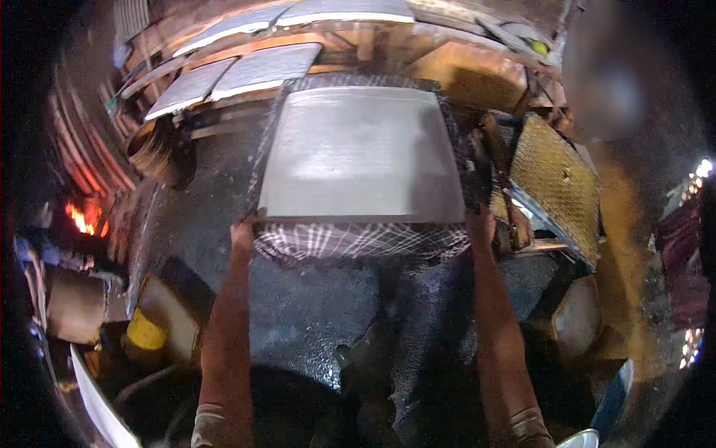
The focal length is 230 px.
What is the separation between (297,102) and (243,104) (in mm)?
1224

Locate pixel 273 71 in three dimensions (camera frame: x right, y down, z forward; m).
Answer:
(-0.451, -0.760, 0.871)

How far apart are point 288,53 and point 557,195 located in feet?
4.755

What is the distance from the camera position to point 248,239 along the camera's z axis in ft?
1.487

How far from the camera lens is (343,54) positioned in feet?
3.533

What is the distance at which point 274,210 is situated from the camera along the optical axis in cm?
53.2

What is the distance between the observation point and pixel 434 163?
0.579 meters

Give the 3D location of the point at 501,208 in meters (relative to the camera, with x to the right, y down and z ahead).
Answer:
(0.458, -0.061, 0.680)

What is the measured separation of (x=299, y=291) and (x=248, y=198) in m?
0.766

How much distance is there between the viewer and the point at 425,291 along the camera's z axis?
115.3 cm

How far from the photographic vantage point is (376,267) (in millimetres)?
1148

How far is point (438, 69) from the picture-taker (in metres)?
1.205

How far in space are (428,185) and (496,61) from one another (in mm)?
1432

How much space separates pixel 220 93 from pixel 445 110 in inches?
40.15

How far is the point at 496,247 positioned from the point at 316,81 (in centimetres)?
87.9

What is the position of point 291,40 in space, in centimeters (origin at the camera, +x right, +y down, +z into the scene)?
(-47.1, -117.8, 104.6)

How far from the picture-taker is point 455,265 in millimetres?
1163

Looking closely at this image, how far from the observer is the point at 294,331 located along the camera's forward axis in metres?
1.058
